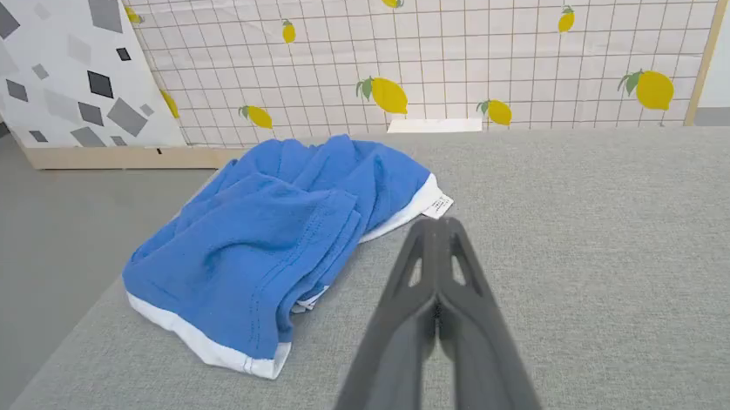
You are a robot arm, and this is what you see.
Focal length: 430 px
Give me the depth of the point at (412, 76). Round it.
~93 centimeters
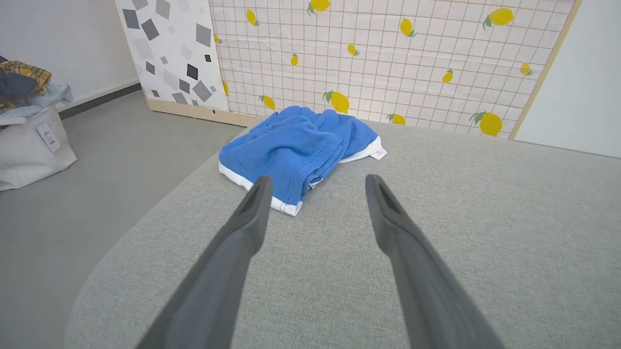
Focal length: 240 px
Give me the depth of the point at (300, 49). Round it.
~92 centimeters
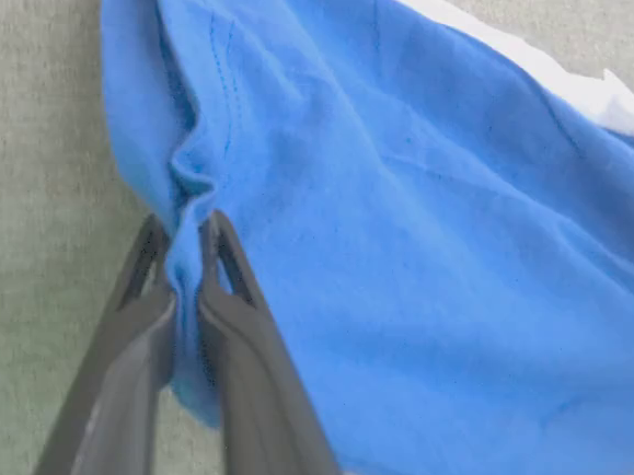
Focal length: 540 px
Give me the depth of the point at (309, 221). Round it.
~15 centimeters
